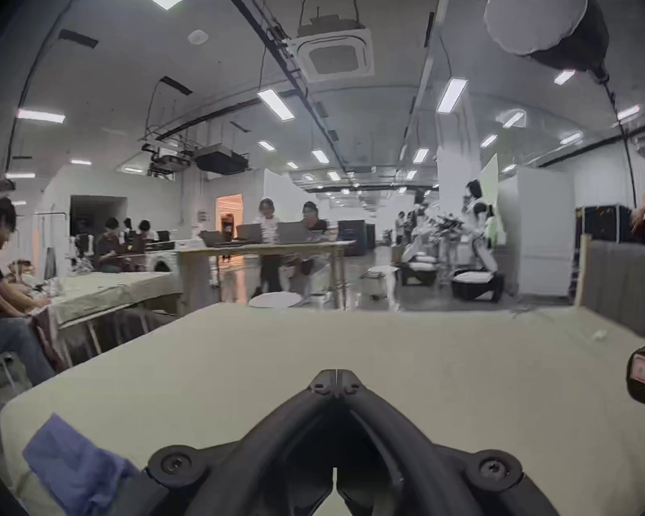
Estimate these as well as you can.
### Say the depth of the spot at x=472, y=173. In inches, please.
188.1

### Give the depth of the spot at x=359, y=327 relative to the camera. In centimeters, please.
79.2

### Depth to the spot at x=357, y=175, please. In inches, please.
341.6

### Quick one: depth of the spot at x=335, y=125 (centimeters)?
760.7

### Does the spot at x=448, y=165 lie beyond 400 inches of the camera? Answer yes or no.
no

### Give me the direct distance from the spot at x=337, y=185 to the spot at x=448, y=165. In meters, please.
4.704

